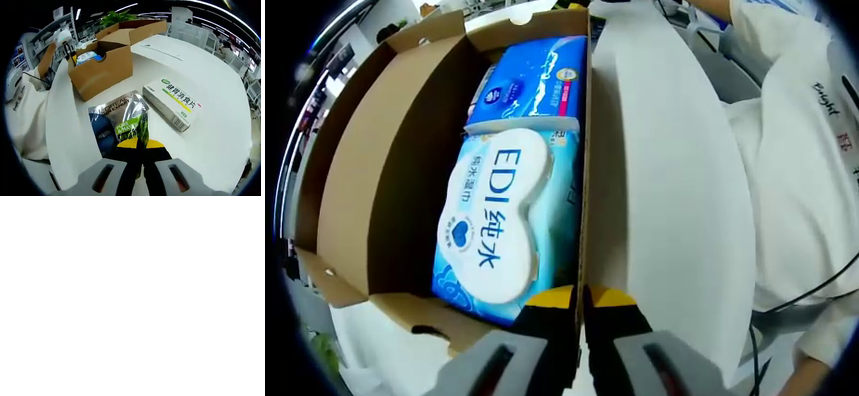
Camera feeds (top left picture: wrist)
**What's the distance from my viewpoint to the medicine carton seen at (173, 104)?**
14.0 cm

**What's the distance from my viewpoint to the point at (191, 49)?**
47.9 cm

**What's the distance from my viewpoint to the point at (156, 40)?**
57.3 cm

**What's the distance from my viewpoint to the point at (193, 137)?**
12.4 cm

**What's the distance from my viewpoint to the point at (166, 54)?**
35.3 cm

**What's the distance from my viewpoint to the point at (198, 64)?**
30.2 cm

